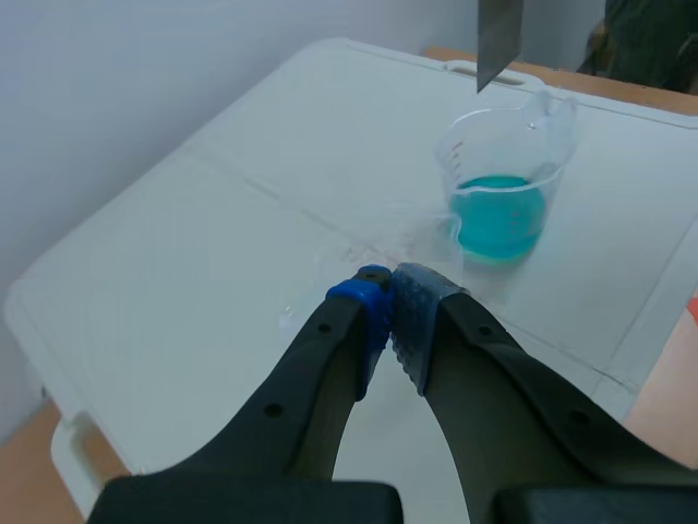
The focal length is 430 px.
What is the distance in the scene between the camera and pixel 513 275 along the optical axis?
340 millimetres

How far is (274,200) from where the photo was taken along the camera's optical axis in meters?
0.46

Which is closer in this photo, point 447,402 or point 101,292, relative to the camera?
point 447,402

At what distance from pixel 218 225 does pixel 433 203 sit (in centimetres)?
22.7

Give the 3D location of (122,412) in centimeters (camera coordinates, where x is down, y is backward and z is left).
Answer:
(11.9, -35.6, 19.3)

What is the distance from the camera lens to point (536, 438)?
0.07m

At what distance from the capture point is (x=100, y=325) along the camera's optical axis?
417 millimetres

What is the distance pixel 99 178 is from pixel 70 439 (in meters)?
0.36

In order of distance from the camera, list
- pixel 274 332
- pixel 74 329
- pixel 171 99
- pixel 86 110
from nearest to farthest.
pixel 274 332 → pixel 74 329 → pixel 86 110 → pixel 171 99

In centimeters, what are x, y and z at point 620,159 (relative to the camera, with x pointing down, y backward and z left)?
(-9.8, -37.8, -23.8)

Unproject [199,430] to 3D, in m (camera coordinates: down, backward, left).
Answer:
(0.125, -0.331, 0.119)

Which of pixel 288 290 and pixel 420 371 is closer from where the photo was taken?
pixel 420 371

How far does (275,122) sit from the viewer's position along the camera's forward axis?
0.54 meters

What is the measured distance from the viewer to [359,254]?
0.39 meters

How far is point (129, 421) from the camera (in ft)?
1.15

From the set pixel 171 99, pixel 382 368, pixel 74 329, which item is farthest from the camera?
pixel 171 99

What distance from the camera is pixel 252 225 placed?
44.8 cm

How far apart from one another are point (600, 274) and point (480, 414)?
28.7 centimetres

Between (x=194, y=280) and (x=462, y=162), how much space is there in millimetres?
276

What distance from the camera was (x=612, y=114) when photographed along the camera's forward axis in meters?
0.41

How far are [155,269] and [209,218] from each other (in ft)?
0.26

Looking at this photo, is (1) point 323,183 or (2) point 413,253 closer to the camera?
(2) point 413,253

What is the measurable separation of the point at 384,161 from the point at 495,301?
7.96 inches
